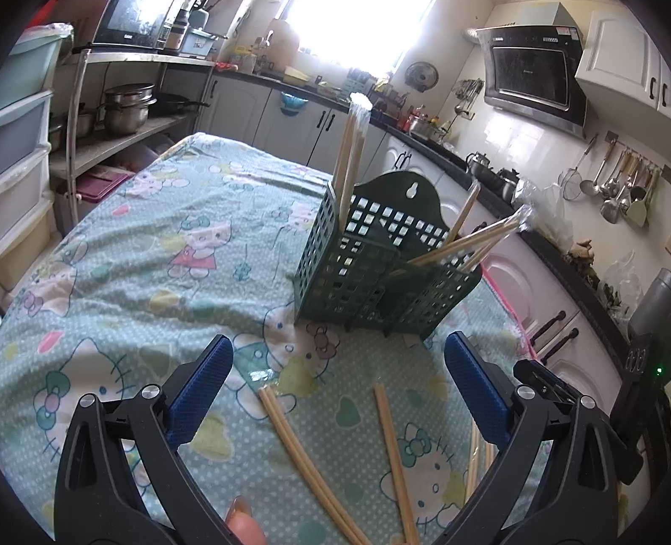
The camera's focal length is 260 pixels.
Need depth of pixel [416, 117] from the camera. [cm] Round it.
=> 147 centimetres
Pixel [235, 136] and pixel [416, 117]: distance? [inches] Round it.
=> 48 inches
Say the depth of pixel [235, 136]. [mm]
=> 1465 millimetres
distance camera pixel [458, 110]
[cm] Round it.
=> 166 centimetres
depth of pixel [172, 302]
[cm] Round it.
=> 20 centimetres
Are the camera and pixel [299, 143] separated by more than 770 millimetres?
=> Yep
